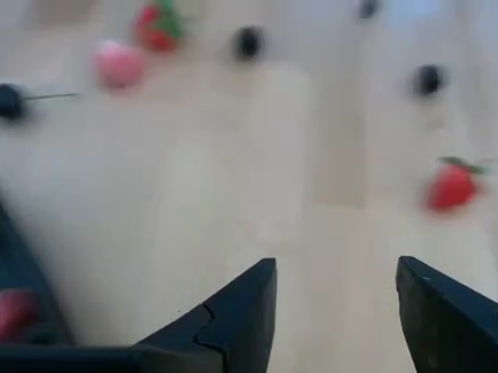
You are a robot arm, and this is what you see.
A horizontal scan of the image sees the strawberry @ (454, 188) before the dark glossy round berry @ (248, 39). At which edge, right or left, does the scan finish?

left

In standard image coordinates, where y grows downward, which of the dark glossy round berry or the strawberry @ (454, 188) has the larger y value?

the strawberry

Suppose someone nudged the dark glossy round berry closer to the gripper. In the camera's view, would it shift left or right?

right

